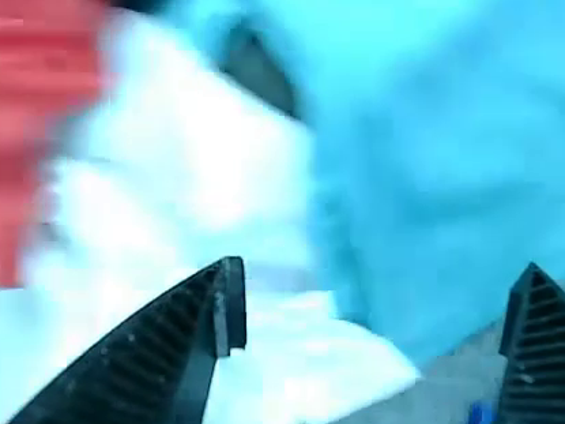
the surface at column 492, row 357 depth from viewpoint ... 24.0 centimetres
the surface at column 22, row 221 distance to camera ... 21.5 centimetres
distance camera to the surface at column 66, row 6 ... 21.3 centimetres
